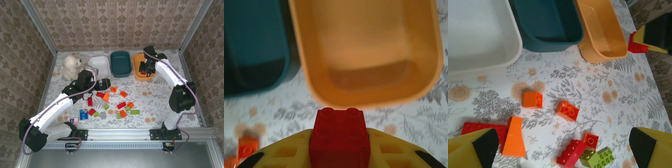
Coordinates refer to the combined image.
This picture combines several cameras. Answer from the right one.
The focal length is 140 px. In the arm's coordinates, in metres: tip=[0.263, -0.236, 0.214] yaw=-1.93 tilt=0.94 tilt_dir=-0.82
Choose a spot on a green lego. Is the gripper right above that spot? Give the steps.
Green lego: pixel (602, 157)
Going straight down, the gripper lands at: (511, 134)
Error right in the image ≈ 0.227 m
Error up in the image ≈ -0.056 m
Image right, in the arm's axes = (cos(yaw), sin(yaw)) = (cos(-1.93), sin(-1.93)) = (-0.352, -0.936)
Image up, in the arm's axes = (-sin(yaw), cos(yaw)) = (0.936, -0.352)
Move = error right * image right + error up * image up = 0.227 * (-0.352, -0.936) + (-0.056) * (0.936, -0.352) = (-0.132, -0.193) m
New position = tip + move = (0.263, -0.236) + (-0.132, -0.193) = (0.131, -0.429) m
Length of the move = sqrt((-0.132)^2 + (-0.193)^2) = 0.234 m
Lined up (within 0.02 m)? 0.234 >= 0.02, so no
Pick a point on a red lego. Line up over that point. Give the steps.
Red lego: pixel (570, 153)
Going straight down, the gripper lands at: (511, 134)
Error right in the image ≈ 0.121 m
Error up in the image ≈ -0.038 m
Image right, in the arm's axes = (cos(yaw), sin(yaw)) = (cos(-1.93), sin(-1.93)) = (-0.352, -0.936)
Image up, in the arm's axes = (-sin(yaw), cos(yaw)) = (0.936, -0.352)
Move = error right * image right + error up * image up = 0.121 * (-0.352, -0.936) + (-0.038) * (0.936, -0.352) = (-0.078, -0.100) m
New position = tip + move = (0.263, -0.236) + (-0.078, -0.100) = (0.185, -0.336) m
Length of the move = sqrt((-0.078)^2 + (-0.100)^2) = 0.127 m
Lined up to begin with (within 0.02 m)? 0.127 >= 0.02, so no
